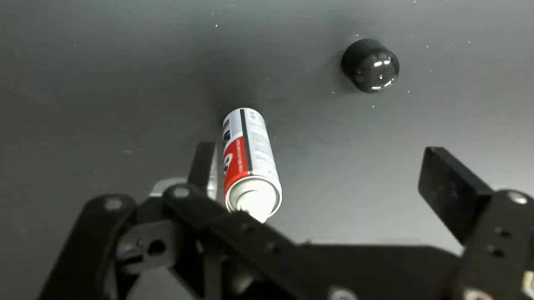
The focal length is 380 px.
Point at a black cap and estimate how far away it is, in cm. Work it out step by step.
Location: (372, 67)
Opposite edges: (349, 45), (390, 85)
Apparent size = √((390 - 349)² + (85 - 45)²) = 57 px
True size ≈ 6.5 cm
Distance = focal length · true size / apparent size = 380 · 6.5 / 57 = 43.3 cm
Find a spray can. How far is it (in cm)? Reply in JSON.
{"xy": [252, 149], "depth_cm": 37.2}
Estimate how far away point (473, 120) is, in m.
0.497
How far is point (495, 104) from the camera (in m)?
0.489
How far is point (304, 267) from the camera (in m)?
0.077
